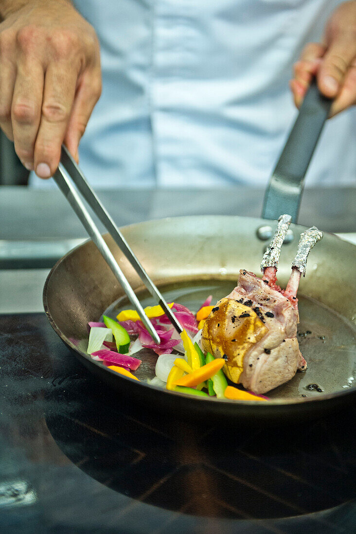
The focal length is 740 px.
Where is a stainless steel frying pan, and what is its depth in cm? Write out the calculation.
Pixel: (214, 274)
Edges: (46, 303), (354, 284)
Apparent span = √((354 − 46)² + (303 − 284)²) = 309 px
Real span ≈ 28.2 cm
Distance from the camera = focal length × real span ÷ apparent span = 740 × 28.2 ÷ 309 = 67.5 cm
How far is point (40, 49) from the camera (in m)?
0.639
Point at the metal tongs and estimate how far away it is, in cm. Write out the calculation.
Pixel: (114, 232)
Edges: (62, 145), (180, 333)
Apparent span = √((180 − 62)² + (333 − 145)²) = 222 px
Real span ≈ 18.7 cm
Distance from the camera = focal length × real span ÷ apparent span = 740 × 18.7 ÷ 222 = 62.3 cm
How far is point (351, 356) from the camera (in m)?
0.600
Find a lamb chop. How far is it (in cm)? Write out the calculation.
Pixel: (261, 320)
Edges: (240, 383), (290, 218)
Apparent span = √((290 − 240)² + (383 − 218)²) = 172 px
Real span ≈ 13.4 cm
Distance from the camera = focal length × real span ÷ apparent span = 740 × 13.4 ÷ 172 = 57.7 cm
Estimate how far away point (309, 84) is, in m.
0.799
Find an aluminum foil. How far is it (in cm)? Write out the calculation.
Pixel: (276, 243)
Edges: (262, 272), (287, 215)
Apparent span = √((287 − 262)² + (272 − 215)²) = 62 px
Real span ≈ 5.2 cm
Distance from the camera = focal length × real span ÷ apparent span = 740 × 5.2 ÷ 62 = 62.1 cm
